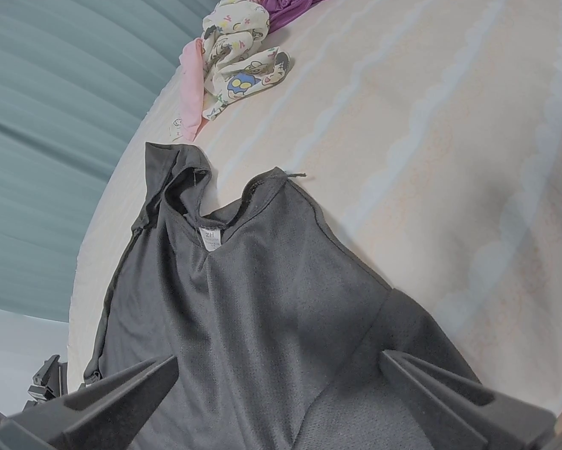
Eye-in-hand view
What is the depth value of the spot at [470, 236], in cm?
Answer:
Close to 9.0 cm.
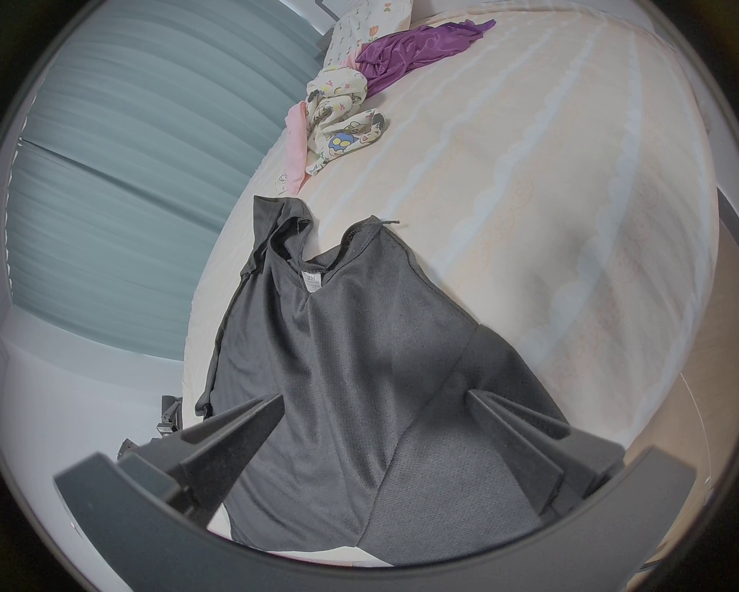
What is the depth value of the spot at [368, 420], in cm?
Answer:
Close to 12.1 cm.
